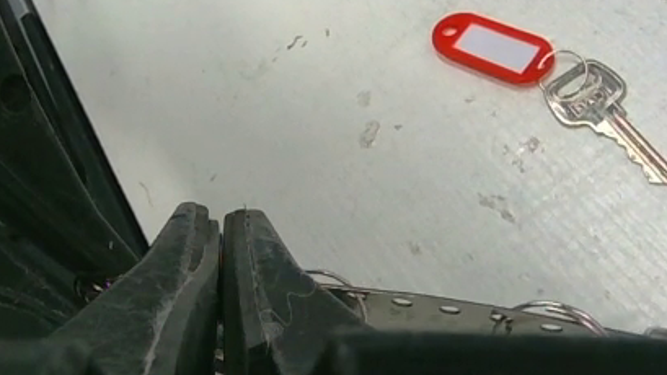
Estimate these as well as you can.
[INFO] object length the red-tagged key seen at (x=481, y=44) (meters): 0.048
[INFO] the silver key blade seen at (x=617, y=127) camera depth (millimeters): 244
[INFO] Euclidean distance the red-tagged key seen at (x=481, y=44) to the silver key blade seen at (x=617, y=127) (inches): 2.3
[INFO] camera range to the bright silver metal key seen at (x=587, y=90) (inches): 10.0
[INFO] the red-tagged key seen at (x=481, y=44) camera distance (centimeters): 27.9
